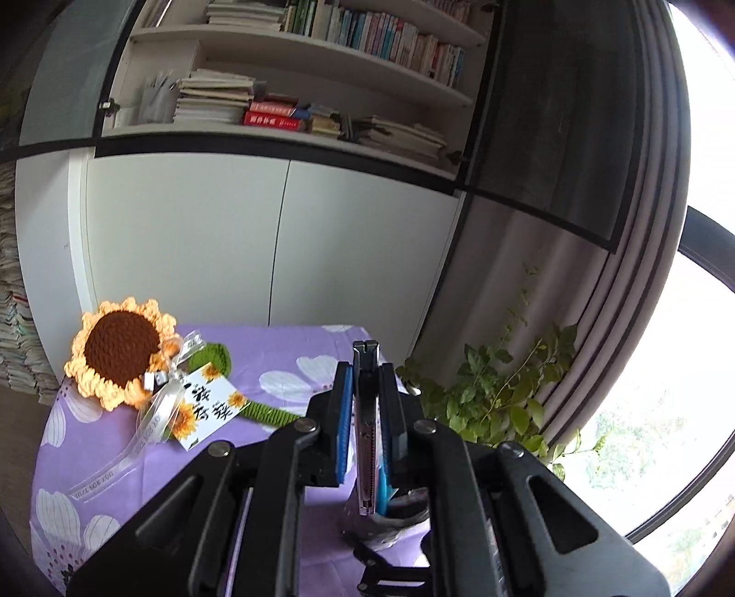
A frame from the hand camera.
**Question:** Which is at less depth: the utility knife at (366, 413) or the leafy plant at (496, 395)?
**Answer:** The utility knife.

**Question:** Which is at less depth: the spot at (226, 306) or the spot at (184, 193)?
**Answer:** The spot at (184, 193).

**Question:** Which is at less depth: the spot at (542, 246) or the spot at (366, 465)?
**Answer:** The spot at (366, 465).

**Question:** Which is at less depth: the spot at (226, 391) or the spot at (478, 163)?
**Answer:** The spot at (226, 391).

